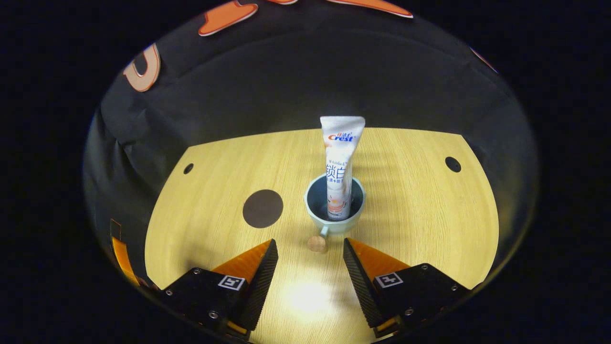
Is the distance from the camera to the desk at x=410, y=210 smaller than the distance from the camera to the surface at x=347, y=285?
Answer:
no
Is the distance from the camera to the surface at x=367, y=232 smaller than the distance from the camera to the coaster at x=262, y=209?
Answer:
yes
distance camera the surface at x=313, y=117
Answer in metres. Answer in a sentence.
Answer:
The distance between the lens and the surface at x=313, y=117 is 0.38 metres.
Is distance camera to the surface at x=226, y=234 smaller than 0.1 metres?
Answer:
no
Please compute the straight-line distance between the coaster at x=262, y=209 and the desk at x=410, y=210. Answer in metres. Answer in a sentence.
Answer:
The estimated distance from the desk at x=410, y=210 to the coaster at x=262, y=209 is 0.31 metres.
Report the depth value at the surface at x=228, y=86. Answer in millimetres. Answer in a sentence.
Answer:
The camera sees the surface at x=228, y=86 at a depth of 274 millimetres.
